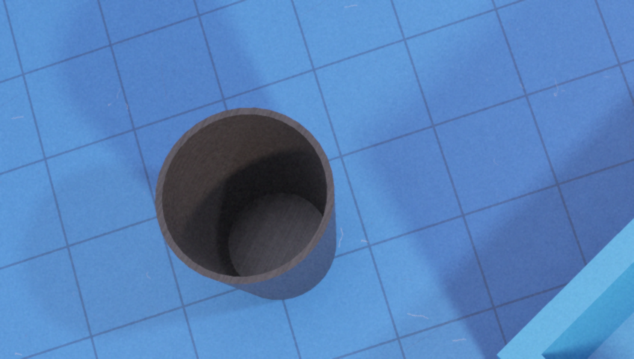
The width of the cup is 7.6 cm.
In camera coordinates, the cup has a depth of 82.1 cm.
